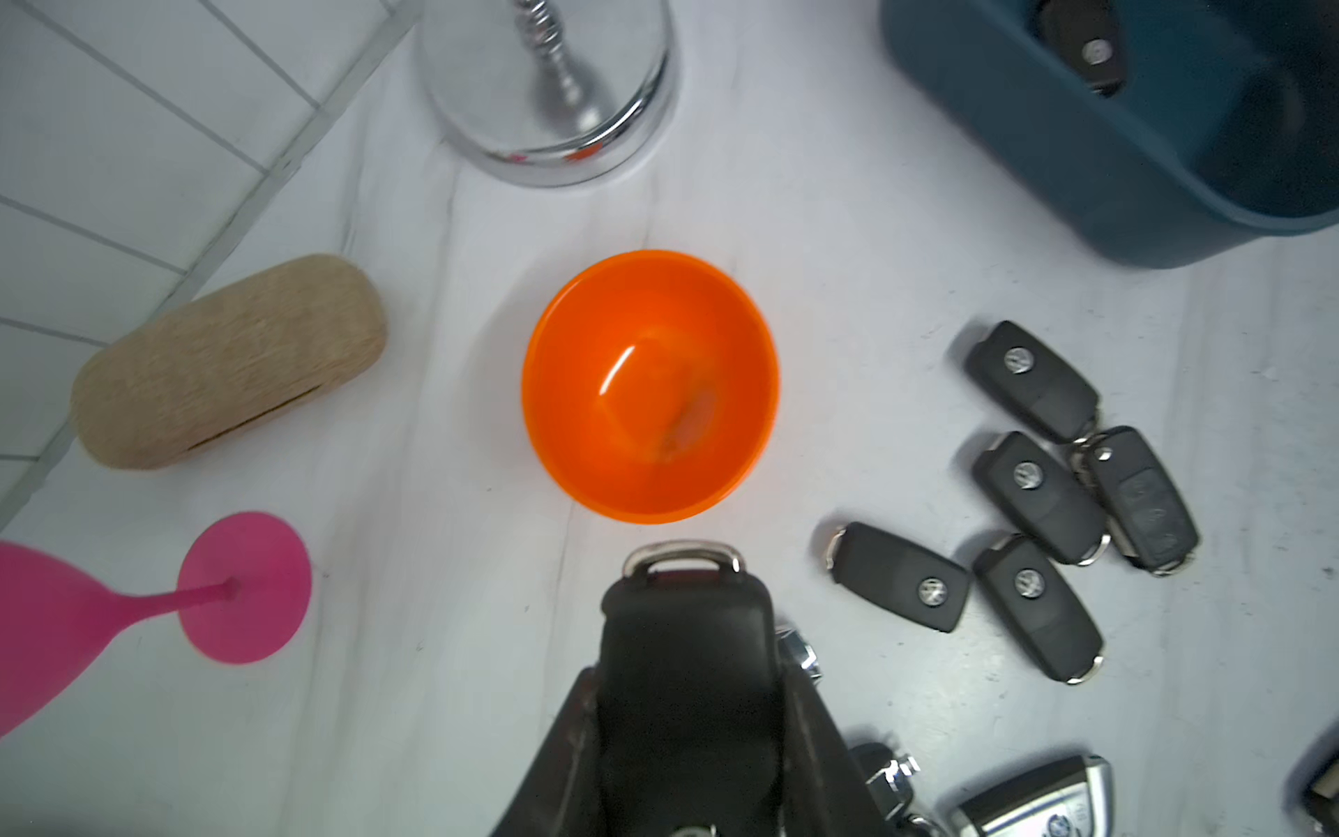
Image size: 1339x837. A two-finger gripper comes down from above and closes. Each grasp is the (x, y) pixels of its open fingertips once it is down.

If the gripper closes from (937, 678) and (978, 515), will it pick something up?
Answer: No

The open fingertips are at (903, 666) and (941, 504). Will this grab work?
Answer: Yes

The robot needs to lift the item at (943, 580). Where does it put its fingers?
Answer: [[874, 628], [907, 515]]

